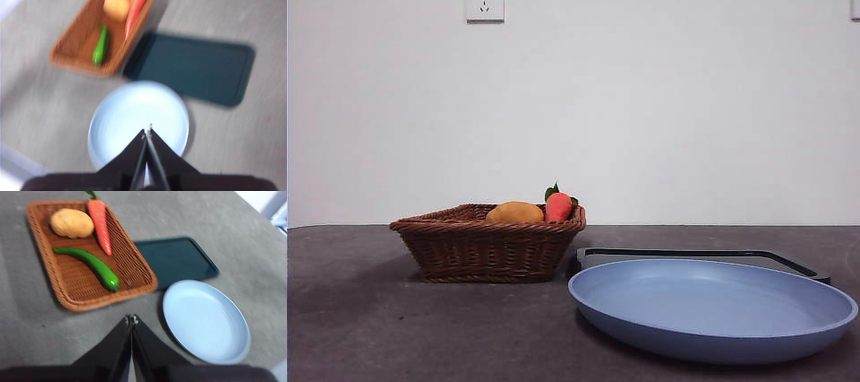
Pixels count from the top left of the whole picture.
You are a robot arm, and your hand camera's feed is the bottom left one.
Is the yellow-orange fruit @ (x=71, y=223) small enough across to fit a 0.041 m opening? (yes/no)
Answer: no
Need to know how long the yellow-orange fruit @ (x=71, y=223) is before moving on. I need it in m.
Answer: approximately 0.092 m
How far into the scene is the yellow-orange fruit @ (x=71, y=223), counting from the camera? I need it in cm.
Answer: approximately 48.0 cm
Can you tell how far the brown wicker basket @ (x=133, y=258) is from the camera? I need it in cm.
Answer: approximately 48.1 cm
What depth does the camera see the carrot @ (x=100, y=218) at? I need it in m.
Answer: approximately 0.518 m
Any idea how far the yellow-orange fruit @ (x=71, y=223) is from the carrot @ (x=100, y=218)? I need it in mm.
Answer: approximately 71 mm
